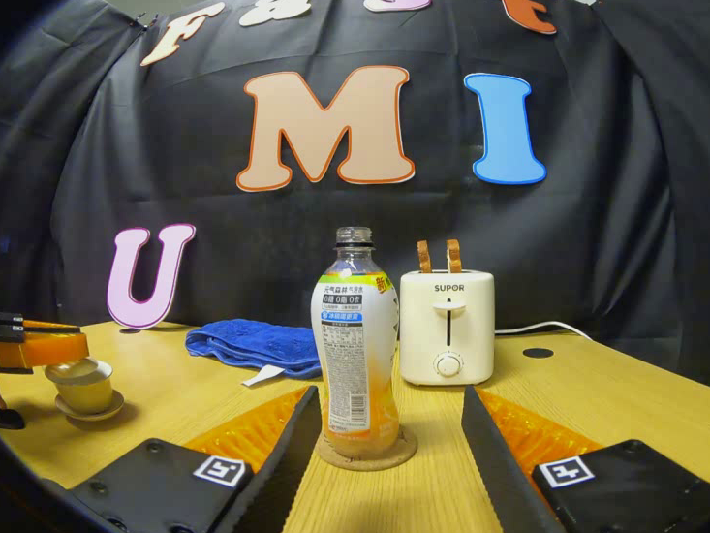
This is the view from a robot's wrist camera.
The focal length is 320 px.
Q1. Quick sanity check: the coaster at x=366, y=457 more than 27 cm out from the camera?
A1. no

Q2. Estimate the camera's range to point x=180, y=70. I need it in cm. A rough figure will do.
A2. 41 cm

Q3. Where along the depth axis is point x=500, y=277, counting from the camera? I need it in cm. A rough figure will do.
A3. 30 cm

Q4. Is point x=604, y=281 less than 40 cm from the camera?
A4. yes

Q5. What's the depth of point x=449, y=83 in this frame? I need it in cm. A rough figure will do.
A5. 31 cm

